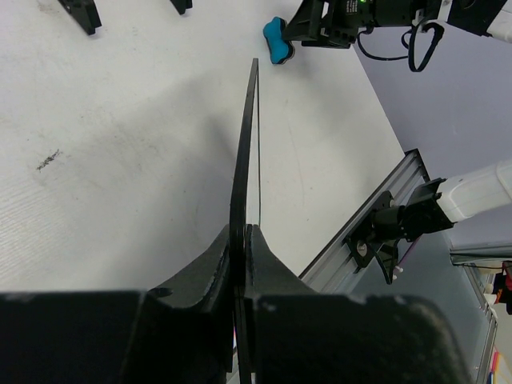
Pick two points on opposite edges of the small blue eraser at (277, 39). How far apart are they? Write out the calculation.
True size ≈ 7.1 cm
Opposite edges: (272, 20), (284, 62)
Apparent size = √((284 − 272)² + (62 − 20)²) = 44 px
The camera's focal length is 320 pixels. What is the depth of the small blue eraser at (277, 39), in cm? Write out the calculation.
Depth = focal length × true size ÷ apparent size = 320 × 7.1 ÷ 44 = 51.6 cm
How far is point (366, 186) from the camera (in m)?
0.65
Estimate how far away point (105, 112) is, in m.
0.35
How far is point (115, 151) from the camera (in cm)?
34.9
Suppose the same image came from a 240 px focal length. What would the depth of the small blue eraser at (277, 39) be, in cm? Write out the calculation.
Depth = focal length × true size ÷ apparent size = 240 × 7.1 ÷ 44 = 38.7 cm
